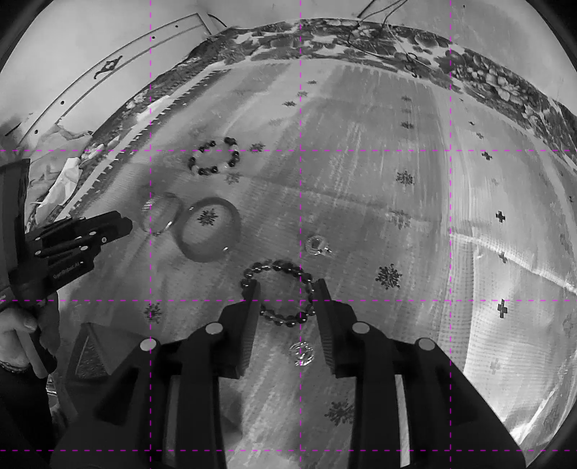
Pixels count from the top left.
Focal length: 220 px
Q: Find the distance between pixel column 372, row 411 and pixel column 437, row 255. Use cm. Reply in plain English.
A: The distance from pixel column 372, row 411 to pixel column 437, row 255 is 17.9 centimetres.
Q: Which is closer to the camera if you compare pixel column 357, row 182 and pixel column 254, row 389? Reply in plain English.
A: Of pixel column 254, row 389 and pixel column 357, row 182, the one nearer the lens is pixel column 254, row 389.
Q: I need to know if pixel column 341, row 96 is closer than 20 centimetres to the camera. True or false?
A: False
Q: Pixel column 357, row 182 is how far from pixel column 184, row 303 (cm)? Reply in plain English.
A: The real-world distance between pixel column 184, row 303 and pixel column 357, row 182 is approximately 21.4 centimetres.
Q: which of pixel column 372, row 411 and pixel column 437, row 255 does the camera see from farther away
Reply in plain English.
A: Comparing pixel column 437, row 255 and pixel column 372, row 411, the more distant object is pixel column 437, row 255.
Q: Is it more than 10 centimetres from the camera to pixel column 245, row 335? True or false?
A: False
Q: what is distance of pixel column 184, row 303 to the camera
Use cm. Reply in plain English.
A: The camera sees pixel column 184, row 303 at a depth of 18.5 centimetres.
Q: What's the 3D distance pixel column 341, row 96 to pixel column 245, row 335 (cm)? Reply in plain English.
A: The estimated distance from pixel column 245, row 335 to pixel column 341, row 96 is 39.3 centimetres.
